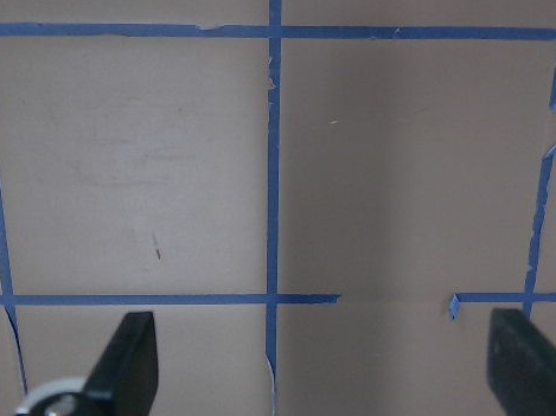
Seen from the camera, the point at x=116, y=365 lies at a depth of 116 millimetres.
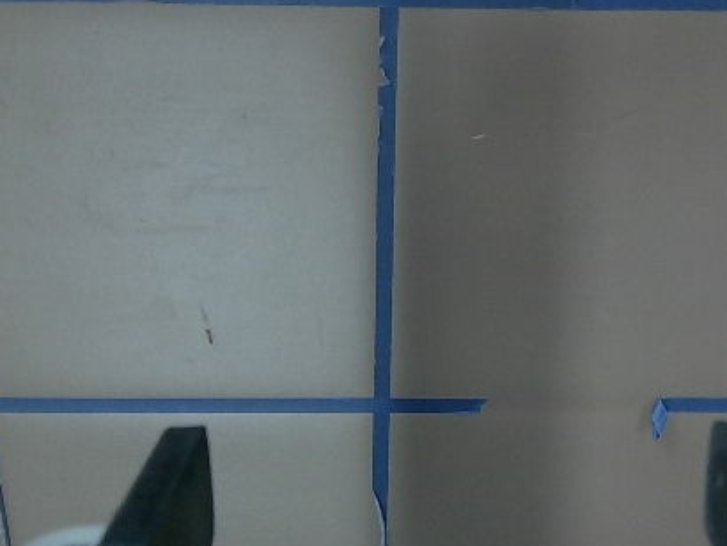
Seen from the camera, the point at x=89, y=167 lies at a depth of 459 millimetres.
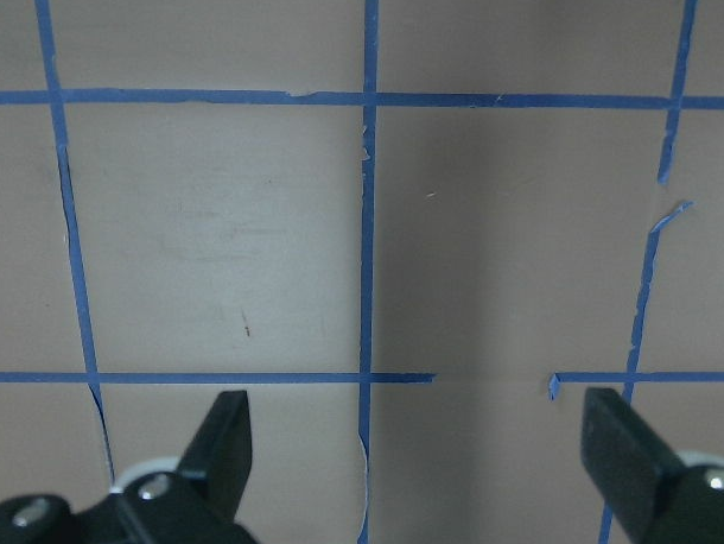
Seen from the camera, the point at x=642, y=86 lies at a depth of 422 millimetres.
